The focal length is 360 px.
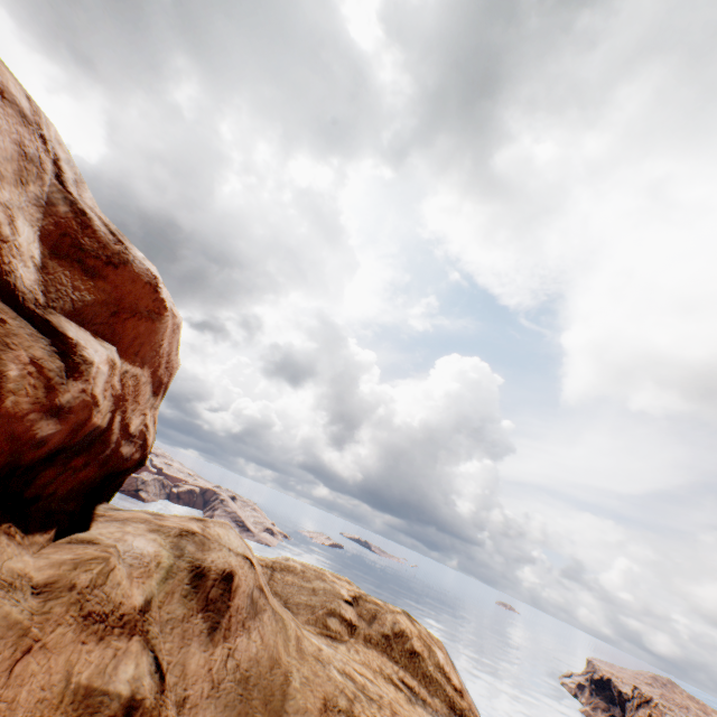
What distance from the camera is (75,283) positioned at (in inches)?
161

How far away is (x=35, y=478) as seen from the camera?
342 cm

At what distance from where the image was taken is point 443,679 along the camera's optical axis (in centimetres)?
687

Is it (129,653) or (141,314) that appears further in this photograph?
(141,314)

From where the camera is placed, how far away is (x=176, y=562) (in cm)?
485

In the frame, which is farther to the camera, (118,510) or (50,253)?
(118,510)

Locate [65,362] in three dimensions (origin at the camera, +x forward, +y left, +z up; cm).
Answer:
(330, 270, -4)

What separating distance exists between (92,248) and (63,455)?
2.51 m

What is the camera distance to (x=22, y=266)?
3.41 metres

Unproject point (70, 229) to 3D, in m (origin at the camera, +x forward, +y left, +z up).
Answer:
(4.22, 3.40, 1.52)

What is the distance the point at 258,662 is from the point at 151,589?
162 centimetres

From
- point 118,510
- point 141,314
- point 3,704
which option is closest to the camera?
point 3,704

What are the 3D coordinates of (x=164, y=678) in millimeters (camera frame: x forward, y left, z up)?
(3596, 1950, -3208)

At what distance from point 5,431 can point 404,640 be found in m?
7.89

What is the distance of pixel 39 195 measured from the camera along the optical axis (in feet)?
12.8

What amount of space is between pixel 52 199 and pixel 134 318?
1.57 m

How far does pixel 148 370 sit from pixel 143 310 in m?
0.88

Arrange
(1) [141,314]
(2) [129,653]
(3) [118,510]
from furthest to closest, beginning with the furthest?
(3) [118,510] > (1) [141,314] > (2) [129,653]

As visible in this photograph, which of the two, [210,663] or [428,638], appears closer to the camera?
[210,663]

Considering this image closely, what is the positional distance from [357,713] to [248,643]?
160 centimetres

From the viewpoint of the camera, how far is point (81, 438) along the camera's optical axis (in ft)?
12.5

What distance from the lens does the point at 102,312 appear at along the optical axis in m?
4.39

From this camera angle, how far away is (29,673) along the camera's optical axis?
8.29 feet
